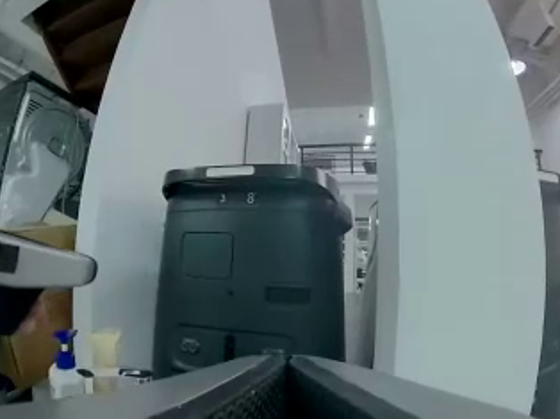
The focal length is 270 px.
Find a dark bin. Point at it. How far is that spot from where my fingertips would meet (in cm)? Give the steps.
Where the fingertips would meet: pixel (269, 353), depth ≈ 10.7 cm
Dark bin: pixel (248, 257), depth ≈ 68.6 cm
Forward = object depth − fingertip depth = 68.6 − 10.7 = 57.9 cm
Right of the fingertips ≈ -9.0 cm
Down from the fingertips ≈ 2.7 cm
Total distance = √(forward² + right² + down²) = √(57.9² + (-9.0)² + 2.7²) = 58.7 cm
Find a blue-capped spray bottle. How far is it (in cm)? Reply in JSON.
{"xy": [65, 369], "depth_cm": 30.8}
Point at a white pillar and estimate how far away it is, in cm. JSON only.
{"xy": [430, 134], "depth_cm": 32.5}
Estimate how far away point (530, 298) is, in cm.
27.5
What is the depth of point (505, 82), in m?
0.307
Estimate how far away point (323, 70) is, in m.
5.017
